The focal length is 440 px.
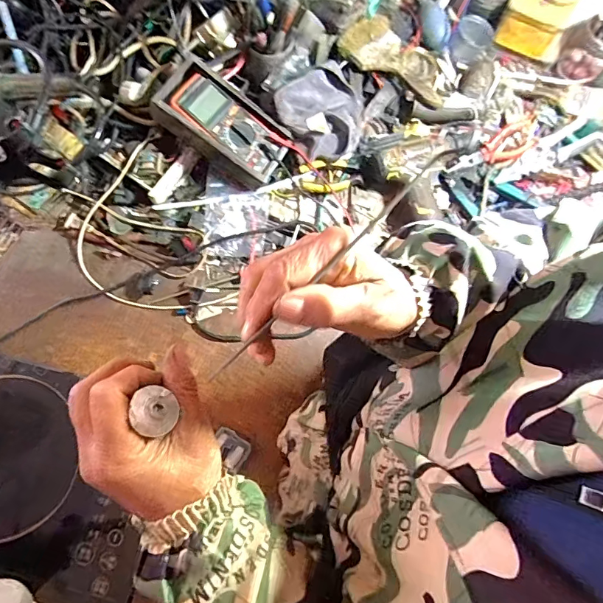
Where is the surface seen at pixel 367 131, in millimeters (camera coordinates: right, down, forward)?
(112, -297, 763)

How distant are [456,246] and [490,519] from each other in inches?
6.76

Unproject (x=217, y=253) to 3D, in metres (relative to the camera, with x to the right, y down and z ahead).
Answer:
(-0.140, -0.079, 0.707)

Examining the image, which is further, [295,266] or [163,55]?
[163,55]

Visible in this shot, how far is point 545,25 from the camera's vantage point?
80.4cm

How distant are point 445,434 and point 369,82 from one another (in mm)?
708

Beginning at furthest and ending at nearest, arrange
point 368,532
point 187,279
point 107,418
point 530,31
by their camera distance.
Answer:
point 530,31 > point 187,279 > point 368,532 > point 107,418

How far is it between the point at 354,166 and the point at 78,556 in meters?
0.697

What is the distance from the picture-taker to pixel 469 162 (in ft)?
2.503

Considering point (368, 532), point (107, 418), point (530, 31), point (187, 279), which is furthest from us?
point (530, 31)

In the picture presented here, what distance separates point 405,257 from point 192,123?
1.536 ft

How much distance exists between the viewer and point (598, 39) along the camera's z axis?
792 millimetres

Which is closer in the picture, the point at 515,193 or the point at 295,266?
the point at 295,266

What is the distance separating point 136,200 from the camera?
71.5 centimetres

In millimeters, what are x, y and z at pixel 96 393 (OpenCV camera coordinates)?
(-126, 56, 258)

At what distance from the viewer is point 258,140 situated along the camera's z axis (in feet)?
2.297

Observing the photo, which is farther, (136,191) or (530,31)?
(530,31)

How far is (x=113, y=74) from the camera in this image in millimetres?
677

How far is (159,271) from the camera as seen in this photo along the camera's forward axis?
27.45 inches

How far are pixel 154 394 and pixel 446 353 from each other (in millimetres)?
213

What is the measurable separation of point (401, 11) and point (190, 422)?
0.957 m

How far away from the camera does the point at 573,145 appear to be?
0.780 metres

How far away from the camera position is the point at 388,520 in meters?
0.299
